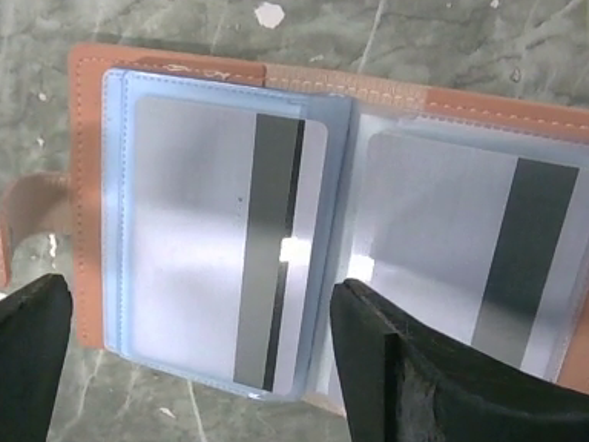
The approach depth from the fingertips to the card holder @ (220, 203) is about 1.2 inches.
